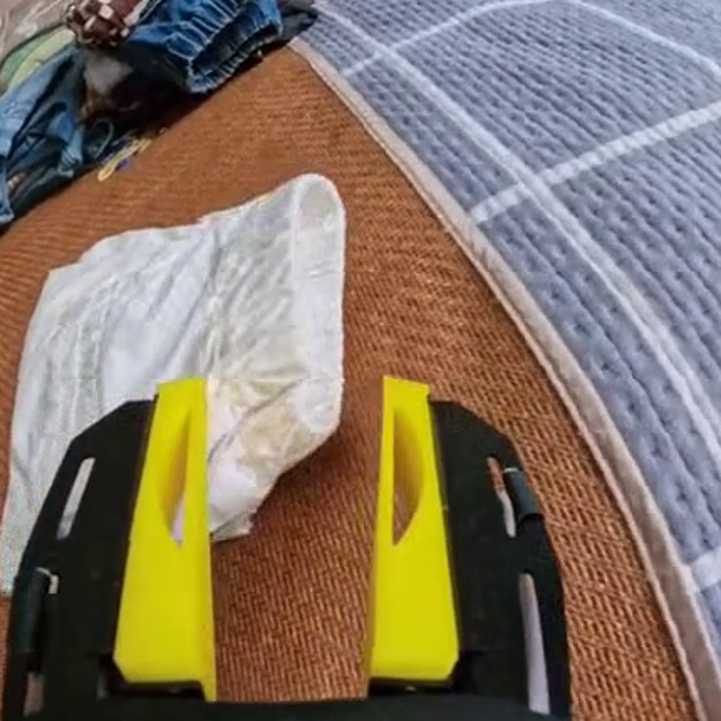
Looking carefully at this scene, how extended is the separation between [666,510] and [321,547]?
0.143 meters

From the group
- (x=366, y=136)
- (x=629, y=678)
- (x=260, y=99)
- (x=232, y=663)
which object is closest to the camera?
(x=629, y=678)

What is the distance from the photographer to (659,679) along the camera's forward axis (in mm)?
130

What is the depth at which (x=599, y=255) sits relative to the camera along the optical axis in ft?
0.680

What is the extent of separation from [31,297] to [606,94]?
49.8cm

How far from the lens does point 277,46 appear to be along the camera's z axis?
16.52 inches

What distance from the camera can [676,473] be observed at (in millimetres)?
158

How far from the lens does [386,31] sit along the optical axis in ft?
1.160

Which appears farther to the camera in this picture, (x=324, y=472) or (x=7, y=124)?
(x=7, y=124)

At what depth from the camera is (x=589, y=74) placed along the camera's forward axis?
260 millimetres

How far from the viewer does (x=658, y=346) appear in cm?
18.1

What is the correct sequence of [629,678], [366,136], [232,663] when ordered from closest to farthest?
[629,678] → [232,663] → [366,136]

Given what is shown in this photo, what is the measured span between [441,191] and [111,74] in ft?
1.314

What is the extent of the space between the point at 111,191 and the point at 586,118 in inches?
15.96

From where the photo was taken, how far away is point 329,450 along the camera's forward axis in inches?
8.38

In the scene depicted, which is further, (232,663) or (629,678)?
(232,663)

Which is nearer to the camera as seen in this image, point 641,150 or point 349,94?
point 641,150

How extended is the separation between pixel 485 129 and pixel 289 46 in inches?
10.48

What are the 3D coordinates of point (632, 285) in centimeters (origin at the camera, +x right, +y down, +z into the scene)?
(12.5, -3.5, 19.5)

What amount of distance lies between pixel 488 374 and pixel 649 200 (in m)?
0.128

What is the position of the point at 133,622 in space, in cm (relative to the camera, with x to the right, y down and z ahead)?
(-3.4, 3.9, 5.8)

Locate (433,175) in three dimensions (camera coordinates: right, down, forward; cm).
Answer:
(4.3, -10.7, 26.1)

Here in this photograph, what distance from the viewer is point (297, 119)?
0.340m
